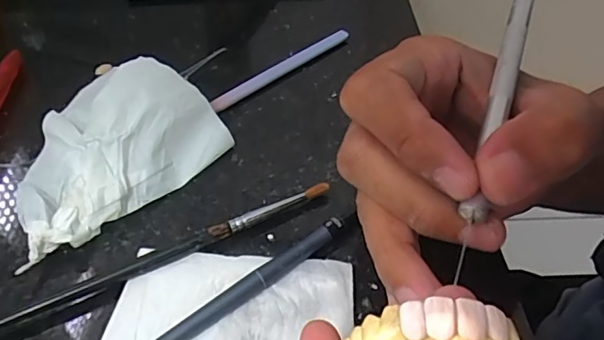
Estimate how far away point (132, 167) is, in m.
0.242
